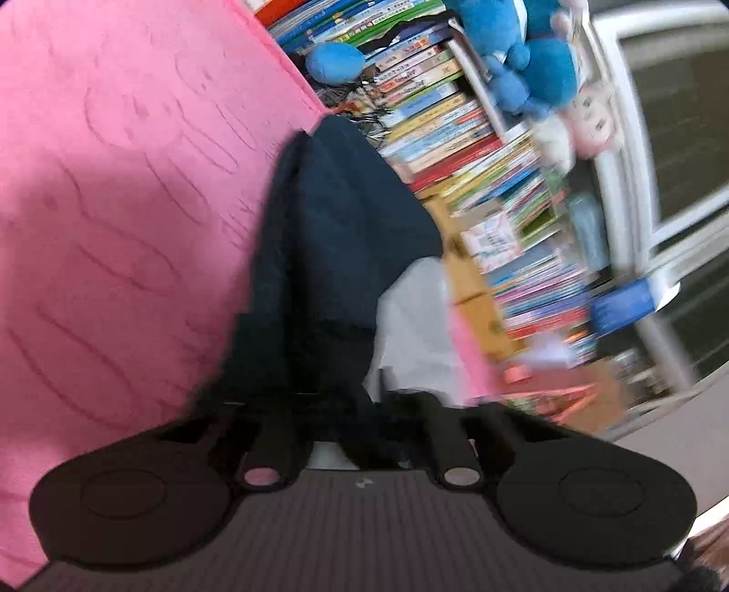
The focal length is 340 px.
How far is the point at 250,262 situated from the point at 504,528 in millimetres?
163

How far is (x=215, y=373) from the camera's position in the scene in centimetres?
12.2

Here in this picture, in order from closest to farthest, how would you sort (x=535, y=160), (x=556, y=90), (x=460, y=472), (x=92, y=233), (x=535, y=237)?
(x=460, y=472), (x=92, y=233), (x=556, y=90), (x=535, y=160), (x=535, y=237)

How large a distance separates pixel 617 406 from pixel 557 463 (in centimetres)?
89.4

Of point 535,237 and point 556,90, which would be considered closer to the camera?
point 556,90

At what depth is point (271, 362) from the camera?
0.133 meters

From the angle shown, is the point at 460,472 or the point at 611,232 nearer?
the point at 460,472

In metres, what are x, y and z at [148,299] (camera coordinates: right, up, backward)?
(-0.077, -0.001, -0.106)

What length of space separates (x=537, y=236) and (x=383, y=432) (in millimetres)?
675

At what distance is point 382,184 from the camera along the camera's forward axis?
0.249 metres

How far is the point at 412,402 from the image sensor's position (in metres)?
0.100

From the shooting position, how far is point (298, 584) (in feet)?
0.113

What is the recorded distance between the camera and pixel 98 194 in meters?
0.097

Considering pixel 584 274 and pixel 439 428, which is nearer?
pixel 439 428

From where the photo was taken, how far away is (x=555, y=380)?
25.72 inches

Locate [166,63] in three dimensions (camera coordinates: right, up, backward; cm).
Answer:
(-12.8, 15.1, -15.6)

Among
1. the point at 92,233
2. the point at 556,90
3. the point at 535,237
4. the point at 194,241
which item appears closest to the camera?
the point at 92,233

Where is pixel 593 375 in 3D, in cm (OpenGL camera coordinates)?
(60.8, -21.1, -73.5)

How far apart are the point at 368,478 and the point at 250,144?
23.1cm

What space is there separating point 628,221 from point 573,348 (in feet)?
1.316

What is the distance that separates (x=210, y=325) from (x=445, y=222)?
0.504 m

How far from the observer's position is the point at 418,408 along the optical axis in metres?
0.094

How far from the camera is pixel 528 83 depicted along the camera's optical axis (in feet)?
1.461
